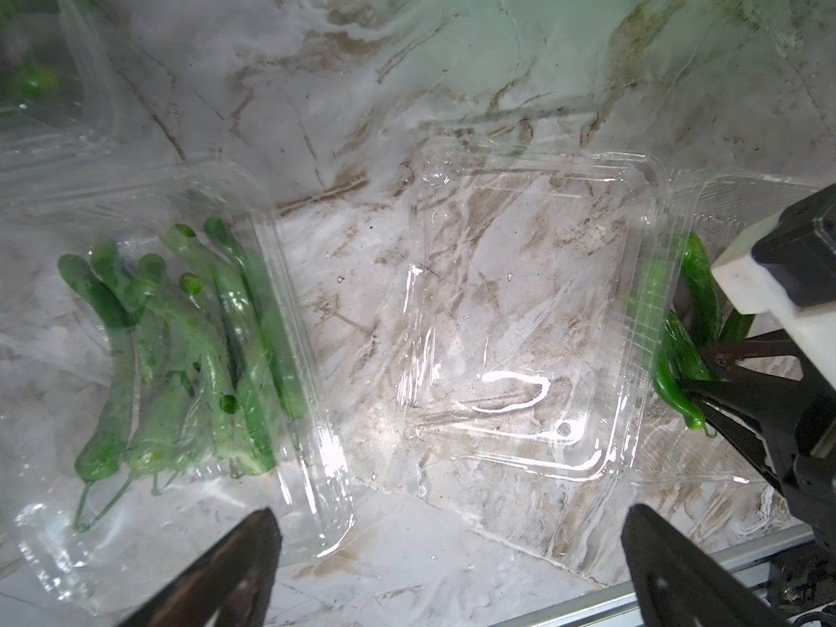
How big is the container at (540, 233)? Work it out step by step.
Physical size ≈ 20.1 cm
Opposite edges: (525, 468), (558, 152)
Size in the image = √((558 - 525)² + (468 - 152)²) = 318 px
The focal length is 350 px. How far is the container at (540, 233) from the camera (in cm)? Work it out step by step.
Distance = focal length · physical size / size in the image = 350 · 20.1 / 318 = 22.1 cm
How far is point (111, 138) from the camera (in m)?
0.17
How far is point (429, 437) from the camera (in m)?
0.24
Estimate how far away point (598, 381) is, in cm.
25.1
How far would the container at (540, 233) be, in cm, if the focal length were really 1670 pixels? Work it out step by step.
Distance = focal length · physical size / size in the image = 1670 · 20.1 / 318 = 105.6 cm
